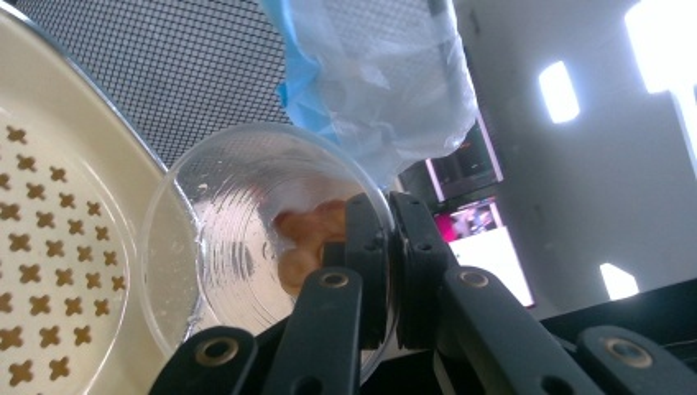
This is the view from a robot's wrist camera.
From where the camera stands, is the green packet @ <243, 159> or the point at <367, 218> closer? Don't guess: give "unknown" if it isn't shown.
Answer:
unknown
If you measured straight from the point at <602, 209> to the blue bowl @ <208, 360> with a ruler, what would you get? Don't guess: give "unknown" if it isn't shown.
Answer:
unknown
